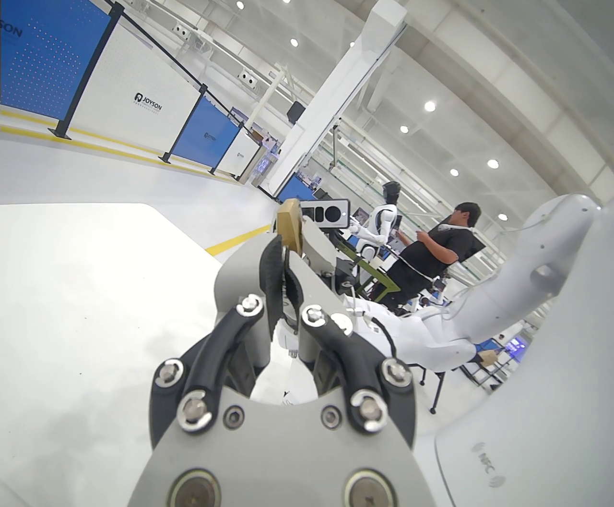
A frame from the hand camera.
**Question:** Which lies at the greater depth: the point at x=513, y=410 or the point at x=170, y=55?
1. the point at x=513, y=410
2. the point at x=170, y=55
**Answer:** 2.

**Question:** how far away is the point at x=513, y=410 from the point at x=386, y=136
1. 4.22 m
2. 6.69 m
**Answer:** 2.

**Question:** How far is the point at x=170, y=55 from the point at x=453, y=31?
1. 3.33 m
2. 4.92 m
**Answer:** 1.

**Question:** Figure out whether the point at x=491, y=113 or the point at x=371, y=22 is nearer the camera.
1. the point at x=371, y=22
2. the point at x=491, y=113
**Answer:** 1.

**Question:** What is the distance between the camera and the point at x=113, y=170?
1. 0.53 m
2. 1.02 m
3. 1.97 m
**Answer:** 3.

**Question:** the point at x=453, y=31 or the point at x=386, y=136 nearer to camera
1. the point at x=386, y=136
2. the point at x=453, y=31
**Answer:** 2.

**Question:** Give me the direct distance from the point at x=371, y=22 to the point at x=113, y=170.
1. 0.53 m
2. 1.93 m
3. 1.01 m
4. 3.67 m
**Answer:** 4.

